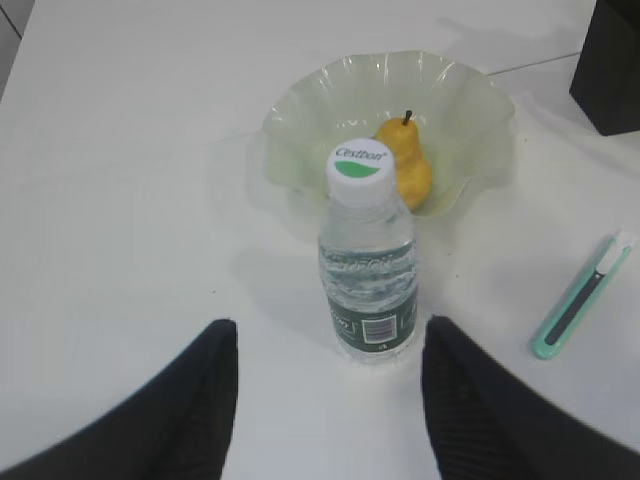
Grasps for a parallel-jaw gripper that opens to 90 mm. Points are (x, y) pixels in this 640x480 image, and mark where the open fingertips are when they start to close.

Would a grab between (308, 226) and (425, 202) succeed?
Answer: Yes

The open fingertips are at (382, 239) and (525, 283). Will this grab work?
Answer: No

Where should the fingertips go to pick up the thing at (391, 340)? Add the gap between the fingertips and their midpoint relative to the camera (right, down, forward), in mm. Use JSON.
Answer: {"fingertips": [[304, 193], [423, 227]], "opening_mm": 65, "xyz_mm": [21, -7, 248]}

